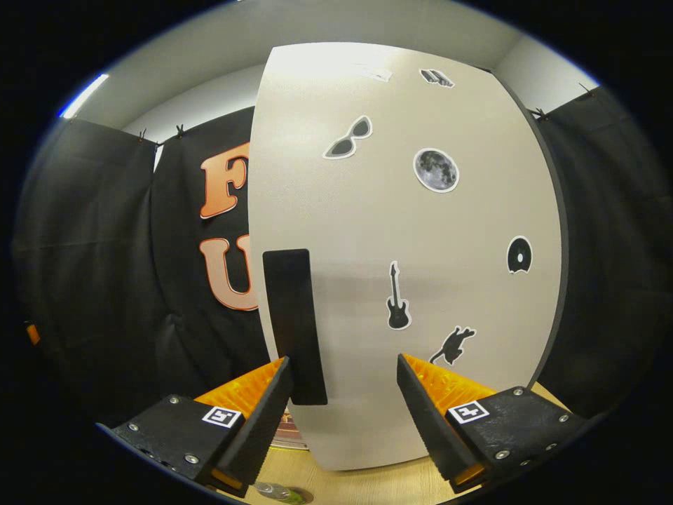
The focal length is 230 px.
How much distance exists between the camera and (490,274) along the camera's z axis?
6.21 inches

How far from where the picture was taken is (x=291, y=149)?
5.80 inches

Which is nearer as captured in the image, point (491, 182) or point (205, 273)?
point (491, 182)

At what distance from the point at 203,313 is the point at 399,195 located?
0.472 meters

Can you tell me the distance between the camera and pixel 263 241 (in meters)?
0.147

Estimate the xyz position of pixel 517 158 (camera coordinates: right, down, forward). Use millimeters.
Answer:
(186, -113, 157)

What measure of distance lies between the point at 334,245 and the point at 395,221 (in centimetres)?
4.7

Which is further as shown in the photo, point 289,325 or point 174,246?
point 174,246

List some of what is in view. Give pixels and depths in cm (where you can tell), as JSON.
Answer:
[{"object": "handle", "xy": [294, 322], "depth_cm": 13.3}, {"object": "bottle", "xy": [276, 492]}, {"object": "door", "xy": [409, 231], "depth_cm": 15.3}]

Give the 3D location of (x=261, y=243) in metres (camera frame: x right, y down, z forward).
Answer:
(-0.051, -0.007, 0.147)

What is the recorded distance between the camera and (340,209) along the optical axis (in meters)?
0.150

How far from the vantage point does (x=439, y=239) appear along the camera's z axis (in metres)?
0.155

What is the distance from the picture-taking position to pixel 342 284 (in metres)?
0.151

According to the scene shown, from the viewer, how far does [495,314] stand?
15.9 centimetres

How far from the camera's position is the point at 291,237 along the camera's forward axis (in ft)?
0.487

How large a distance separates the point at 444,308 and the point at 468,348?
58mm

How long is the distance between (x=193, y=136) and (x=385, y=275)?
60.5 cm

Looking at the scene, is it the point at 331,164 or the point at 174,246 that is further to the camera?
the point at 174,246
